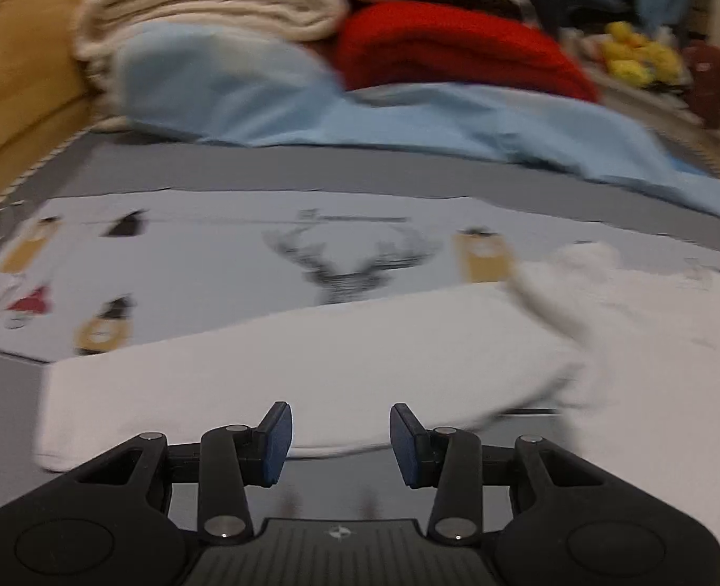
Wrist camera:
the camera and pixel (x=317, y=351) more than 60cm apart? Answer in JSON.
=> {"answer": false}
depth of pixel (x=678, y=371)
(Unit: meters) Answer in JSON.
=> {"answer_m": 0.329}
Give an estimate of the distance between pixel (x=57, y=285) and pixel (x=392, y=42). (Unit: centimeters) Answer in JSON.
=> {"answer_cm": 66.1}
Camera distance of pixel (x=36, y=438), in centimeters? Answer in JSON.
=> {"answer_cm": 24.0}
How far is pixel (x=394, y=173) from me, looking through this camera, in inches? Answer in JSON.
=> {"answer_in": 23.2}
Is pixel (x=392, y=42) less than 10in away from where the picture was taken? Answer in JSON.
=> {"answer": false}
